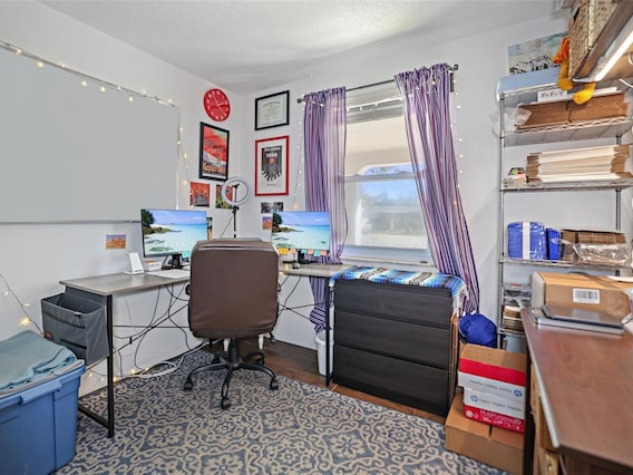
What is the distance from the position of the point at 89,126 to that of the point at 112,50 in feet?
2.05

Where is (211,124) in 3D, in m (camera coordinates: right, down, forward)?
(-1.04, -1.11, 3.30)

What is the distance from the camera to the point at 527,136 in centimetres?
212

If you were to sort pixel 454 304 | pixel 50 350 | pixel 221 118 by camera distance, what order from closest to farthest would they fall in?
pixel 50 350 < pixel 454 304 < pixel 221 118

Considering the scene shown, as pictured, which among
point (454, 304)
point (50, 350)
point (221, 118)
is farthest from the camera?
point (221, 118)

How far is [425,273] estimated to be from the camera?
99.1 inches

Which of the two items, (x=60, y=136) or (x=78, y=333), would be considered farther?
(x=60, y=136)

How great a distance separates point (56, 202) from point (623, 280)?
319cm

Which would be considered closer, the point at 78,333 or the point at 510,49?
the point at 78,333

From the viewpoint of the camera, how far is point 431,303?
6.99 ft

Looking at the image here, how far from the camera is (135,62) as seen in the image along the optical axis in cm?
263

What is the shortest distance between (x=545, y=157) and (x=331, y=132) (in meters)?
1.60

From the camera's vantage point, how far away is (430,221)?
253 cm

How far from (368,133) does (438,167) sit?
0.76 meters

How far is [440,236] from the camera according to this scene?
250 centimetres

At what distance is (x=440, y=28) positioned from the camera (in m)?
2.40

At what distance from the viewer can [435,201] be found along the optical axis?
8.21ft

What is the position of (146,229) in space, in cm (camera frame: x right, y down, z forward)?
(-126, -6, 248)

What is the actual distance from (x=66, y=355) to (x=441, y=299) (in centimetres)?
211

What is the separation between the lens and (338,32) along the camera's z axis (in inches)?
96.5

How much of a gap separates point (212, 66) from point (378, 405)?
3.02 metres

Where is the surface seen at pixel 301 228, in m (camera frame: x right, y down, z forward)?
(-0.13, -0.08, 2.90)
